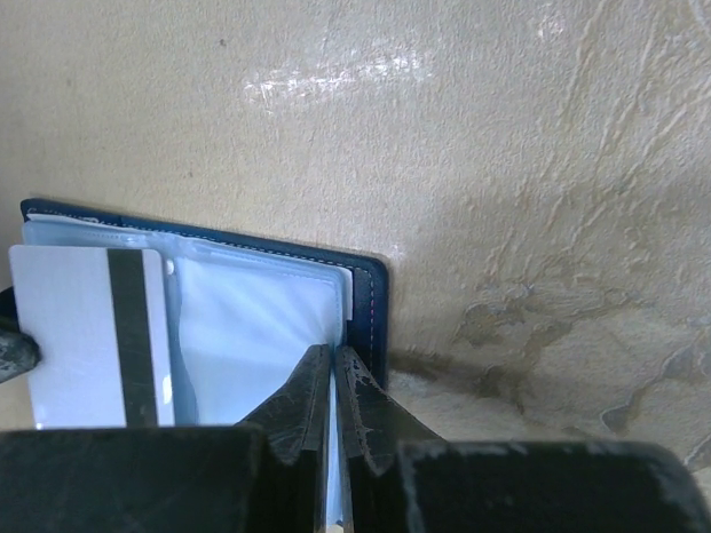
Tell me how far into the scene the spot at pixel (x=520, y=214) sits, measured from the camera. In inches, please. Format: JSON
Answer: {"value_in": 4.6}
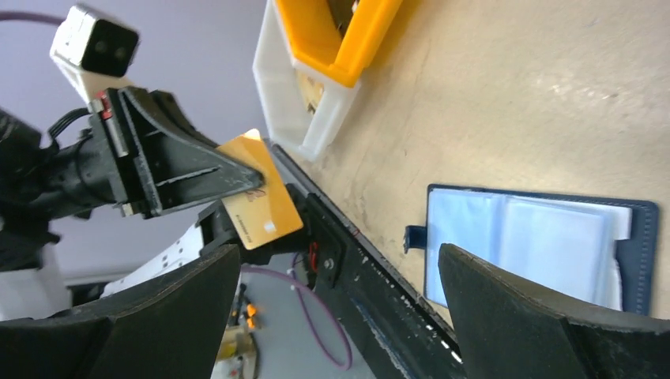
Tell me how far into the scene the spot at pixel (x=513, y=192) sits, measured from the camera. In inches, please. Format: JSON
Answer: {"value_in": 9.3}
